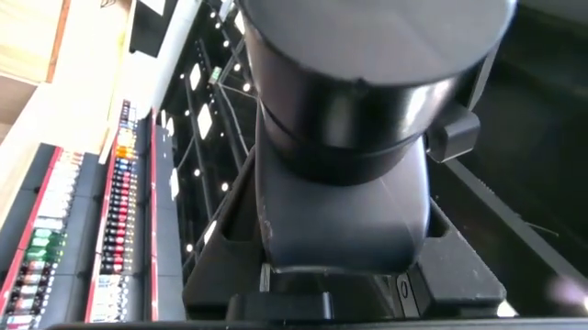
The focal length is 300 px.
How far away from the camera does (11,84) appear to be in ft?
2.547

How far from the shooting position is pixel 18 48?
75.7 centimetres

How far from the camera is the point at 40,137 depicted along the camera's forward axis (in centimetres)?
89.9

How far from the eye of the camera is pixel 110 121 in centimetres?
95.6

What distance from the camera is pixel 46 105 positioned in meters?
0.857

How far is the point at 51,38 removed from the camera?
77.4 cm

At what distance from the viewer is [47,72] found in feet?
2.672

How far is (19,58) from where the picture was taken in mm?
770

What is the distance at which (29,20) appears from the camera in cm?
73.5
